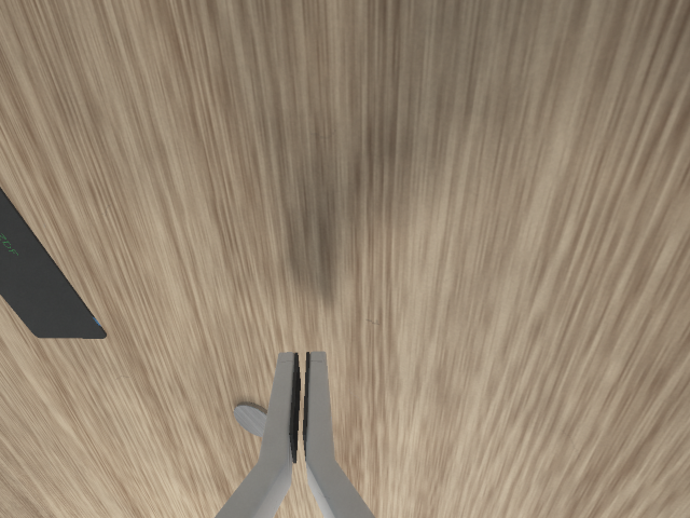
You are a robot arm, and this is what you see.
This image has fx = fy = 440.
what's the real distance the surface at (289, 18) to the card located at (39, 284)
Measure in cm.
Answer:
About 15.9 cm
Figure out whether the coin located at (251, 417) or the surface at (181, 109) is nearer the camera.
Answer:
The surface at (181, 109)
Is the camera more than 8 cm away from the card located at (39, 284)? Write 1 for yes and 0 for no.
Answer:
1
How far back is the surface at (12, 150) relative to the surface at (289, 18), as seen by the camera, in cm?
Answer:
About 5.3 cm
How much more distant from the viewpoint is the surface at (91, 446) than the surface at (162, 346), in cm?
Answer:
About 9.4 cm
